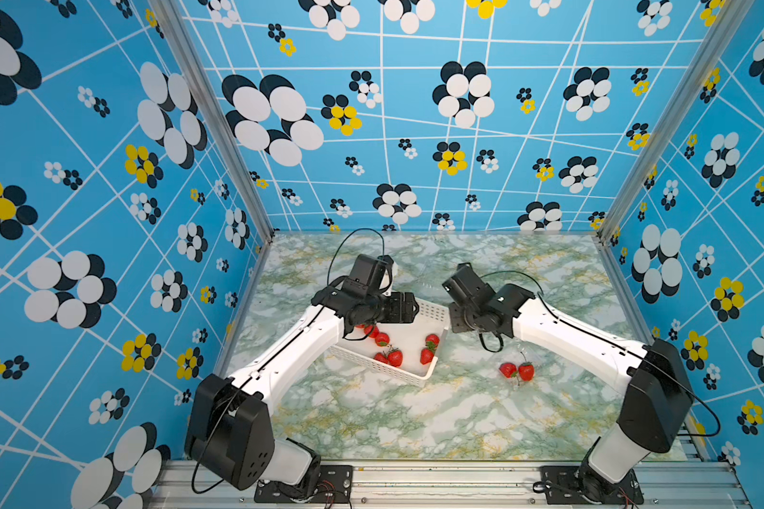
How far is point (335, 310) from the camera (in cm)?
57.3
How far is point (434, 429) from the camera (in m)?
0.83
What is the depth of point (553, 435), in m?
0.82
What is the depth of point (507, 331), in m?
0.58
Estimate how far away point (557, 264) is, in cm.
114.7
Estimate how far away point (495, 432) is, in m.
0.82
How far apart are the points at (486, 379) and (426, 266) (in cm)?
39.8
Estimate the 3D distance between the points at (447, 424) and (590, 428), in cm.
33.5
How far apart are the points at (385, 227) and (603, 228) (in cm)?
76.2
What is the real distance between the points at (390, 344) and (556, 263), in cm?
60.9
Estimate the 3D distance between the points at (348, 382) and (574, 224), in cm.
92.5
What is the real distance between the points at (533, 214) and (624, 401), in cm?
84.4
